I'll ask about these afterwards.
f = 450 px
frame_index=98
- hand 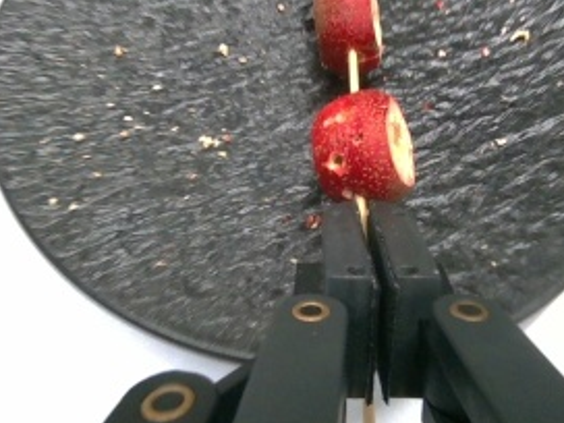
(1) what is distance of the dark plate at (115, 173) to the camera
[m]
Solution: 0.134 m
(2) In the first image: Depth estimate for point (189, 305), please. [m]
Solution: 0.113 m
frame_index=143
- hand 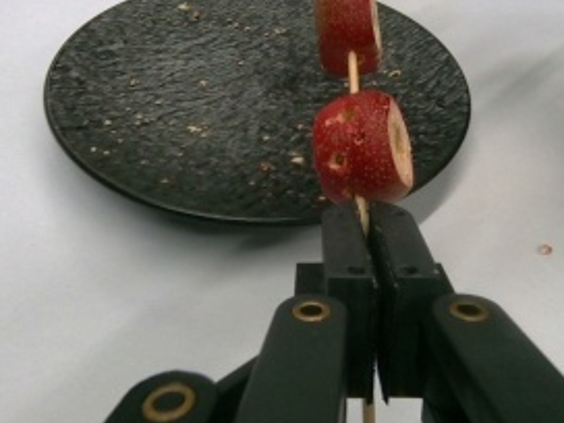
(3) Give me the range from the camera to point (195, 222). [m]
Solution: 0.195 m
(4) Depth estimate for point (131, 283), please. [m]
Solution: 0.176 m
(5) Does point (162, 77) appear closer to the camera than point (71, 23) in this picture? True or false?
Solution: true
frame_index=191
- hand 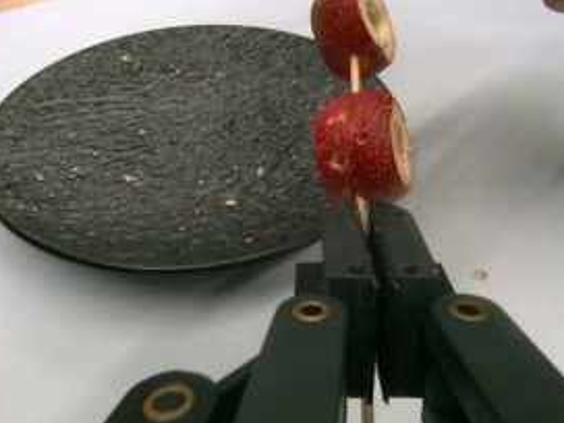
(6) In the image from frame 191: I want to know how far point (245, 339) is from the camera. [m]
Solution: 0.175 m
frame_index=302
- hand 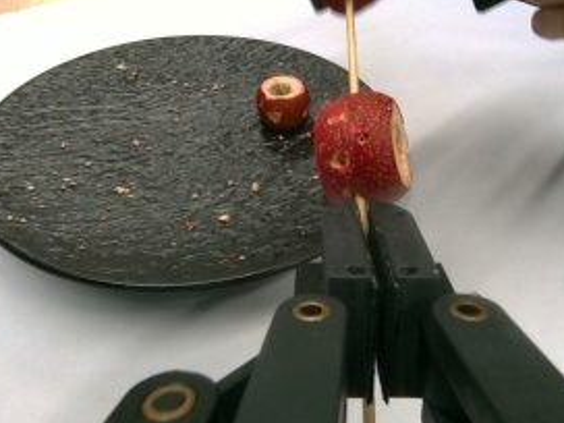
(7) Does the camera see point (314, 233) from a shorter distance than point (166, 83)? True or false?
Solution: true
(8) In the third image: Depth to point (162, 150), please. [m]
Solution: 0.239 m
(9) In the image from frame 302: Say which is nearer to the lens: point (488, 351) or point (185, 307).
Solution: point (488, 351)
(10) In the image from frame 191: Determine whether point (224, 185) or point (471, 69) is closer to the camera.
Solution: point (224, 185)
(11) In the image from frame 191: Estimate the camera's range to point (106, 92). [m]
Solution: 0.268 m
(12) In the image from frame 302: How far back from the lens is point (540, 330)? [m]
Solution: 0.180 m
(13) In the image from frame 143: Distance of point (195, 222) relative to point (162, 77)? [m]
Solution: 0.092 m
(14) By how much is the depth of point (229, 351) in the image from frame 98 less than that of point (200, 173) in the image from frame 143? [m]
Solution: 0.087 m
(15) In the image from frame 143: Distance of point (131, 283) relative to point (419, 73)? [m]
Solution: 0.184 m
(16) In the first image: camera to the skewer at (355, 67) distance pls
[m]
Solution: 0.133 m
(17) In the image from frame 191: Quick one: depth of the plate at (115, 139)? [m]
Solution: 0.243 m
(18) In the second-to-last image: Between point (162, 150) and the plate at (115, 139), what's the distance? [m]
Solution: 0.026 m
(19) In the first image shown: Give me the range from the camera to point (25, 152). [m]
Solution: 0.131 m
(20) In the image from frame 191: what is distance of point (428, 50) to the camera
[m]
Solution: 0.339 m
